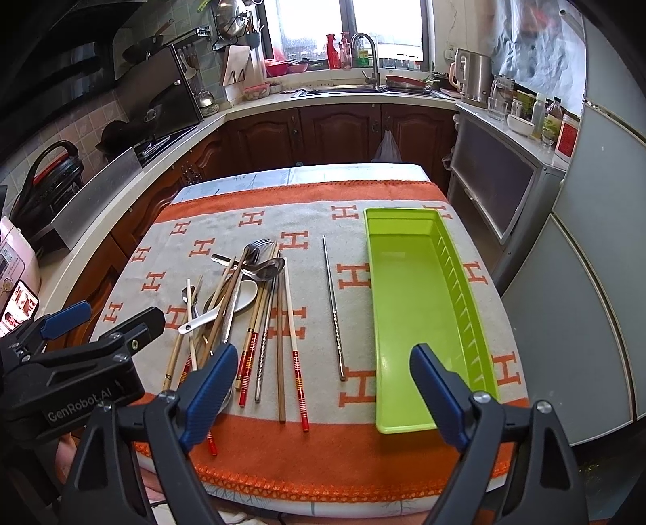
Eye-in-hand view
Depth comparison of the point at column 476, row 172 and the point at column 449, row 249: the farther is the point at column 476, row 172.
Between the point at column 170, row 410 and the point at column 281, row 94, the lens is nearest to the point at column 170, row 410.
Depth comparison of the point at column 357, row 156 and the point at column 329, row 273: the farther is the point at column 357, row 156.
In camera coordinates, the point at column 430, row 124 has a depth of 906 millimeters.
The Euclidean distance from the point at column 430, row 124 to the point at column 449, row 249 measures 964 millimeters.
